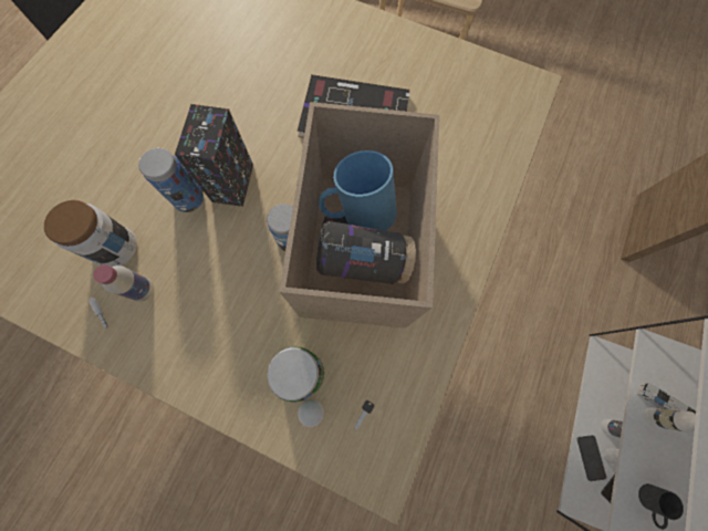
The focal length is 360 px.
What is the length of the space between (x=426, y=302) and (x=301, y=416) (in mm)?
298

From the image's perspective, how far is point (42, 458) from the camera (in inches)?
54.02

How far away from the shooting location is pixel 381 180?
620 mm

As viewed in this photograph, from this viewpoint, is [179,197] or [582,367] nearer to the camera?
[179,197]

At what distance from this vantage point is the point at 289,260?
0.48 m

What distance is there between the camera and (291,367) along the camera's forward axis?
539 millimetres

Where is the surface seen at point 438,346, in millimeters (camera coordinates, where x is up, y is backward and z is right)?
(-151, -670, 157)

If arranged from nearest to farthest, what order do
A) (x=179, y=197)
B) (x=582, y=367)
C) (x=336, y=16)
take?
(x=179, y=197) → (x=336, y=16) → (x=582, y=367)

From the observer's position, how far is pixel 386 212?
58.5cm

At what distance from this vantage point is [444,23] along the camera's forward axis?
203.8 centimetres

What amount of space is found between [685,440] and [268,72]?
1.68 metres

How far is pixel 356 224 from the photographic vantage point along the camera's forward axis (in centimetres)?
60.3

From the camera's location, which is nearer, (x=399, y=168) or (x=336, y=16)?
(x=399, y=168)

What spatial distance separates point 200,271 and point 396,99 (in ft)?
1.83

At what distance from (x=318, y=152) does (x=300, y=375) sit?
38.4 cm

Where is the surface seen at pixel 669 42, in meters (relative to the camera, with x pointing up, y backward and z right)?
(1.255, -2.034, 1.778)

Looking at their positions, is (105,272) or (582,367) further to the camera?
(582,367)

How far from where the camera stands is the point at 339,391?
64.4 cm

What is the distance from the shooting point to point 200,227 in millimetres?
728

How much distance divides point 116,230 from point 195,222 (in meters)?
0.14

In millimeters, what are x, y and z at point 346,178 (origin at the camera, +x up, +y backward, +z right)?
(145, -603, -12)

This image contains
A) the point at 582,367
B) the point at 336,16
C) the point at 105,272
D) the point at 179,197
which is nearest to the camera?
the point at 105,272

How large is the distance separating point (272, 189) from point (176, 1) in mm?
584
